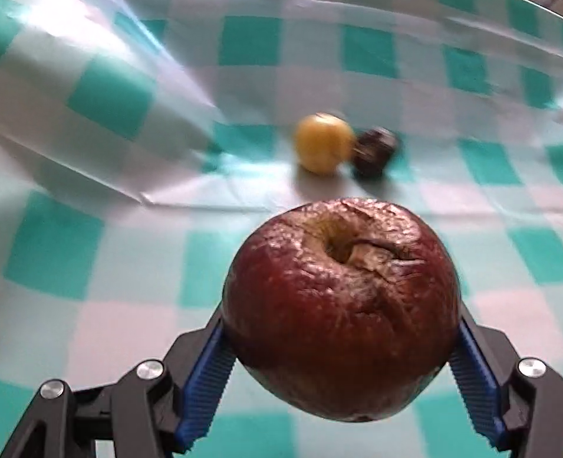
(1) Camera distance of the surface at column 220, row 176? Measure in centimeters. Format: JSON
Solution: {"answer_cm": 26.2}
(2) Tell me how far into the scene the surface at column 547, row 68 sits, measured from the camera. Measure in centimeters. Format: JSON
Solution: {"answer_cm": 33.7}
(3) Which of the surface at column 154, row 102 and the surface at column 340, row 92 is at the greater distance from the camera? Format: JSON
Solution: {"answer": "surface at column 340, row 92"}
(4) How far back from the lens is the surface at column 541, row 310? Measure in centimeters. Format: JSON
Solution: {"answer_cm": 18.7}
(5) how about the surface at column 490, row 268, is it farther than 10 cm from the camera
Format: JSON
Solution: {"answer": true}
(6) How far is the surface at column 190, row 233 from me, looking through this camera? Measure in centimeters. Format: JSON
Solution: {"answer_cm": 22.3}
